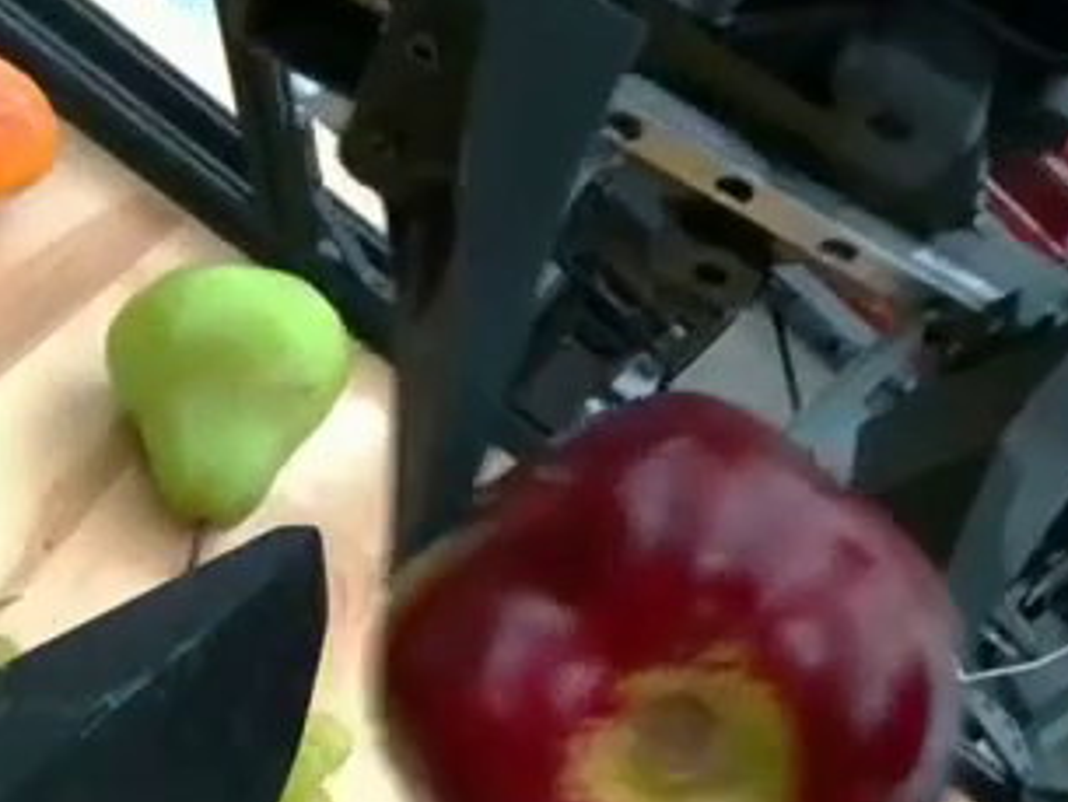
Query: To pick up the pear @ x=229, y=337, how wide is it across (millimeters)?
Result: The width of the pear @ x=229, y=337 is 69 millimeters.
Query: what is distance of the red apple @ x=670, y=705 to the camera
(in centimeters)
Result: Seen from the camera, the red apple @ x=670, y=705 lies at a depth of 9.9 centimeters.
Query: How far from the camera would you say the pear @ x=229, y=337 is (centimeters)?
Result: The pear @ x=229, y=337 is at a depth of 35.2 centimeters.
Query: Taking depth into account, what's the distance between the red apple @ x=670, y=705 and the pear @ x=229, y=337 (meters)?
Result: Measured point to point, the red apple @ x=670, y=705 and the pear @ x=229, y=337 are 0.286 meters apart.
